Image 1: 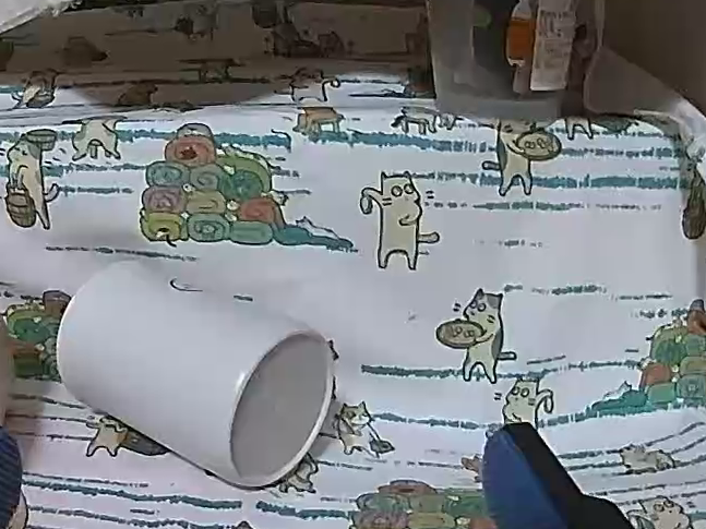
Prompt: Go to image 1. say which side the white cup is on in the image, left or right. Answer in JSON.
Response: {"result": "left"}

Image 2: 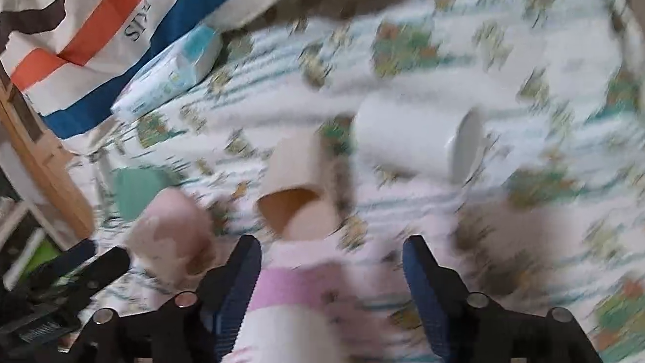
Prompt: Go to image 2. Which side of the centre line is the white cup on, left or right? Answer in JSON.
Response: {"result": "right"}

